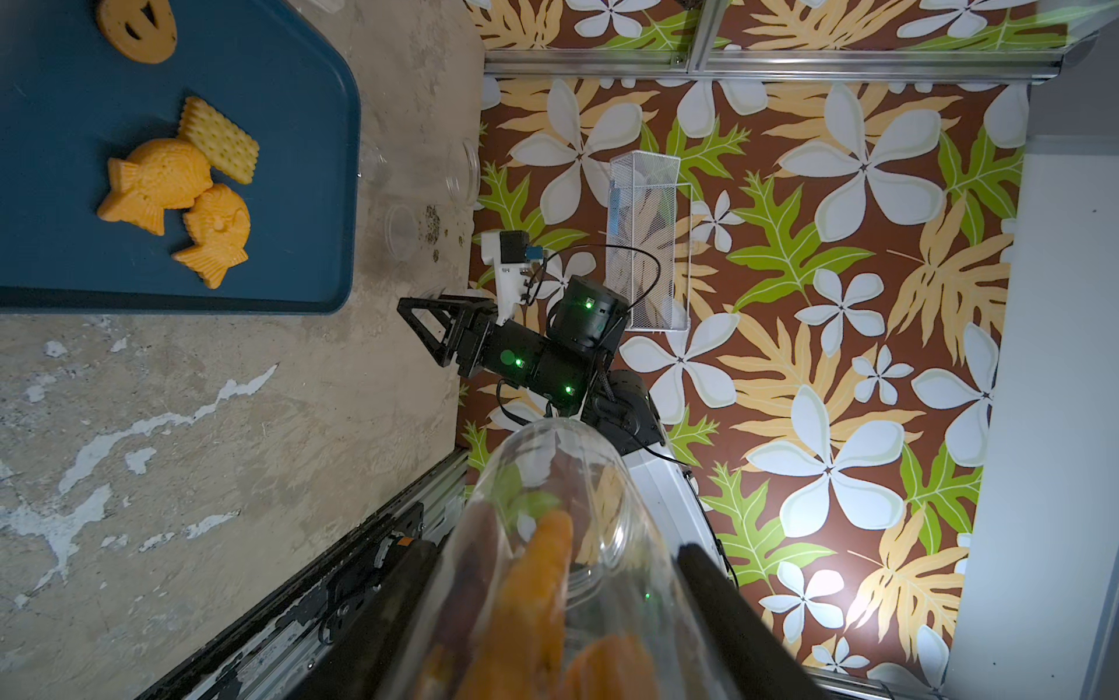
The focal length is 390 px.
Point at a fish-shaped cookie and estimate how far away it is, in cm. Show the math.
Location: (161, 178)
Opposite edges: (144, 228), (170, 139)
Apparent size = sqrt((170 - 144)**2 + (228 - 139)**2) = 93 px
True size ~ 5.1 cm
Distance from the camera = focal length * true size / apparent size = 390 * 5.1 / 93 = 21.4 cm
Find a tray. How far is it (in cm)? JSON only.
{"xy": [99, 270], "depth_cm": 21.4}
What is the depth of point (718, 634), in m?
0.069
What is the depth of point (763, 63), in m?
0.690
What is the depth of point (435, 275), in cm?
61.0
